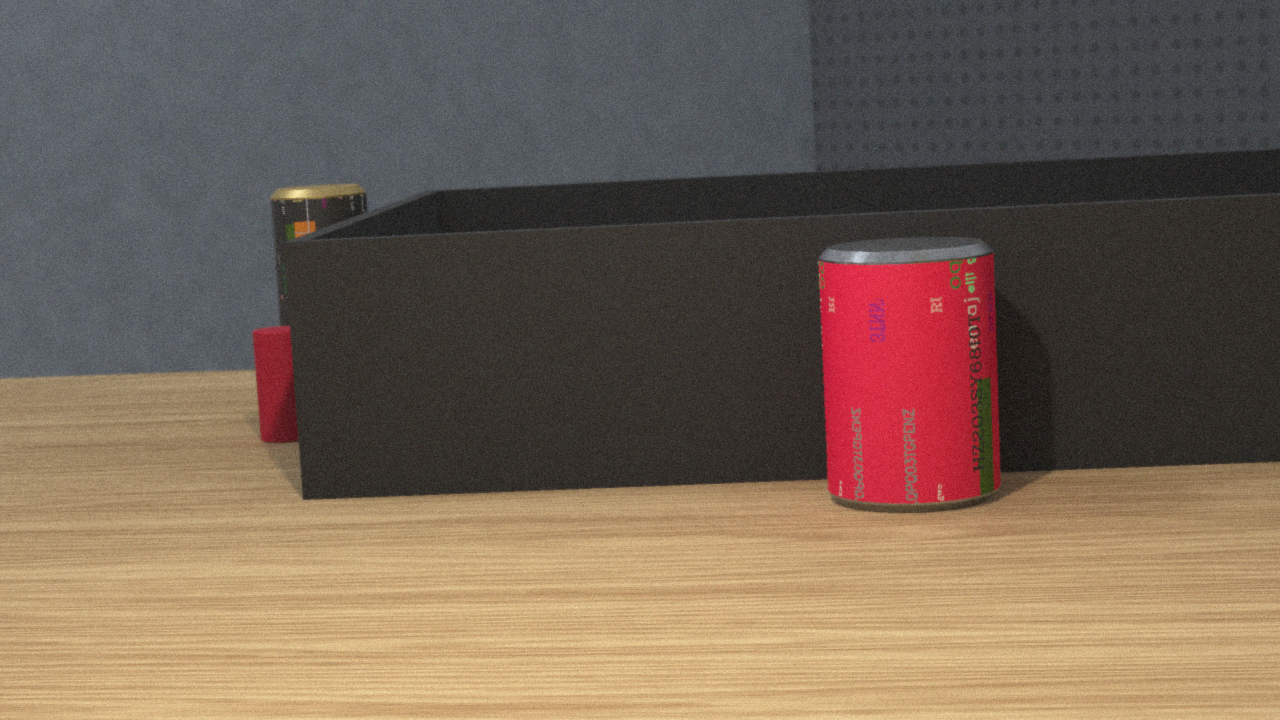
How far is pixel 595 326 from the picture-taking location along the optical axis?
3.248 ft

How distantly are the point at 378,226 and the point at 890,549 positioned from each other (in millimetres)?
429

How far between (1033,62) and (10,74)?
2.32 meters

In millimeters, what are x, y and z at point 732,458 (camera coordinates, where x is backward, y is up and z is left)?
(-994, -45, -42)

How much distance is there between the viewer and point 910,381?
0.90 m

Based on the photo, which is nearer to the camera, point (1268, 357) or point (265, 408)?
point (1268, 357)

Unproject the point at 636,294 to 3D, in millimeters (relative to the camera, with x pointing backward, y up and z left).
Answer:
(-987, 30, 2)

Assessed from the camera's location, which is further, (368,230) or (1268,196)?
(368,230)

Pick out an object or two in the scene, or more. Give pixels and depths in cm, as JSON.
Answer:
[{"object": "can", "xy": [910, 373], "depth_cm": 89.8}]

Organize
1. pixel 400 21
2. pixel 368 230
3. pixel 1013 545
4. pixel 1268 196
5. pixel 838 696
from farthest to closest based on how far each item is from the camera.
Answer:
1. pixel 400 21
2. pixel 368 230
3. pixel 1268 196
4. pixel 1013 545
5. pixel 838 696

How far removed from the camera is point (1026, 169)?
1.35m

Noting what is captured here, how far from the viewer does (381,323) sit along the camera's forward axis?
99.6cm

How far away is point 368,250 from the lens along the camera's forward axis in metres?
0.99

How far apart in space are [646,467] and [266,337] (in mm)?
272

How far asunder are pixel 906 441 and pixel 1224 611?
20.0cm

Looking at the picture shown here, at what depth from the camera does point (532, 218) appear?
137.8 cm

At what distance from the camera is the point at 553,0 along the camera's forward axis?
502.3 centimetres

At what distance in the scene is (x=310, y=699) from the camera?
2.237ft
